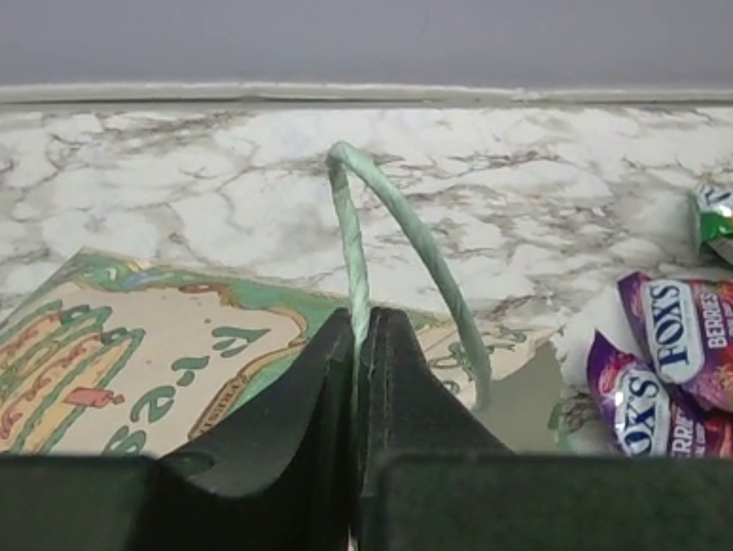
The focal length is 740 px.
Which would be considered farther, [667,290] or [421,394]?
[667,290]

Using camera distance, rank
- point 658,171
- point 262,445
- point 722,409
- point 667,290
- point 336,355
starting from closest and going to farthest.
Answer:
point 262,445 < point 336,355 < point 722,409 < point 667,290 < point 658,171

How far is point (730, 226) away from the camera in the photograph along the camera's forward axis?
0.52 metres

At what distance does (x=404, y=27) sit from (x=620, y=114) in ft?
0.75

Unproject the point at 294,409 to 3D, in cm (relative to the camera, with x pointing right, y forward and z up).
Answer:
(-0.9, 9.3, -1.6)

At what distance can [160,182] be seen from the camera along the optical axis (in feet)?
1.92

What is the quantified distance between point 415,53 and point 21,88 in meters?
0.35

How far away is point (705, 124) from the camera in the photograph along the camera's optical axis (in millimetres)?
713

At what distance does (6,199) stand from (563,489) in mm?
597

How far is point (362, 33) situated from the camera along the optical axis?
665mm

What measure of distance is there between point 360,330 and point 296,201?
1.522ft

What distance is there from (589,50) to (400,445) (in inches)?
27.88

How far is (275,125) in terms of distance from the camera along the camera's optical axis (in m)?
0.65

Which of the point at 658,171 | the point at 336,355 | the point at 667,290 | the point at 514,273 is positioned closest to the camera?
the point at 336,355

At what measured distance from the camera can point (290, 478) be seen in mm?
71

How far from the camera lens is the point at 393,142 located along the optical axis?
64.5 centimetres

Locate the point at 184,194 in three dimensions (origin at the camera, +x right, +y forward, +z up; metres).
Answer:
(-0.140, 0.578, 0.063)

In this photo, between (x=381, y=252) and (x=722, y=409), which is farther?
(x=381, y=252)

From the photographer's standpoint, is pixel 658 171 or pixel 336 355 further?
pixel 658 171

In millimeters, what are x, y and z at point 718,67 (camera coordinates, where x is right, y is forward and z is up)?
(370, 749, 218)

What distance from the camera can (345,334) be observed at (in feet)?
0.41

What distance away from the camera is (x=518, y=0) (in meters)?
0.66
